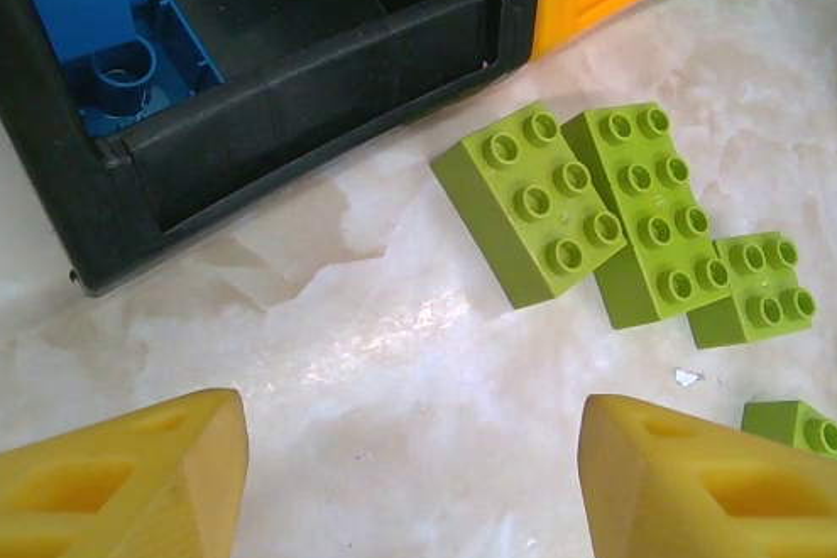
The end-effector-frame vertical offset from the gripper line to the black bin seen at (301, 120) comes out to 2.3 cm up.
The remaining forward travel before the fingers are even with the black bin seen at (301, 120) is 5.9 cm.
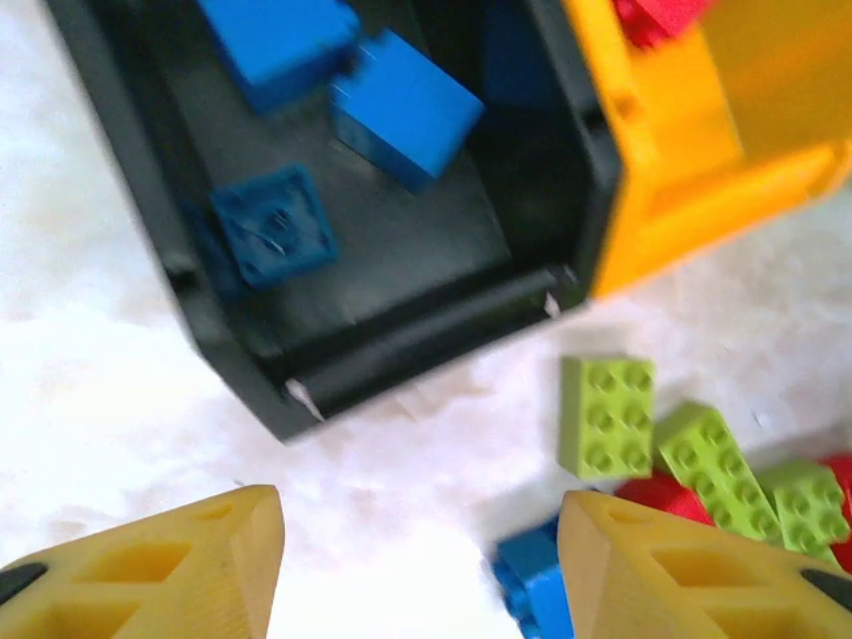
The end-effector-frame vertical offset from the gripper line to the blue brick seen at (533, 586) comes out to 10.0 cm down.
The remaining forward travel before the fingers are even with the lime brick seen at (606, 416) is 10.1 cm.
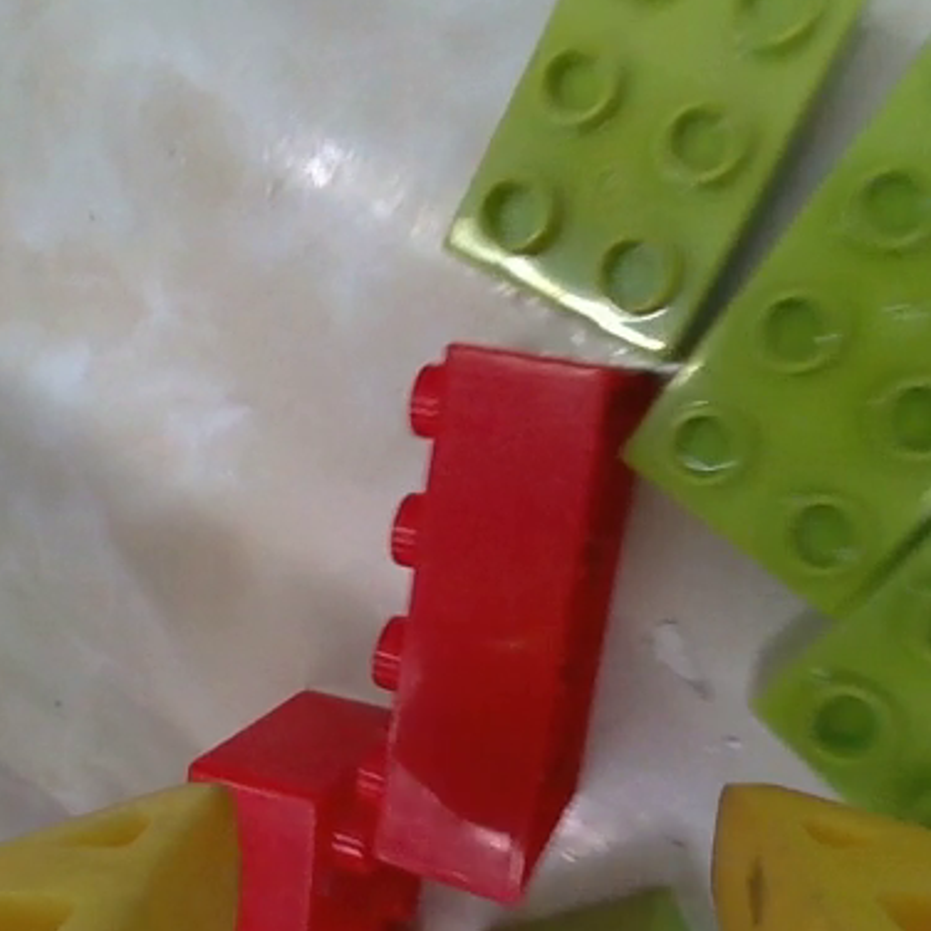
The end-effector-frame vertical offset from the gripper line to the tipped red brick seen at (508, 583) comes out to 1.3 cm up.
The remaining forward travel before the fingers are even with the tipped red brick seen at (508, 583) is 2.5 cm.
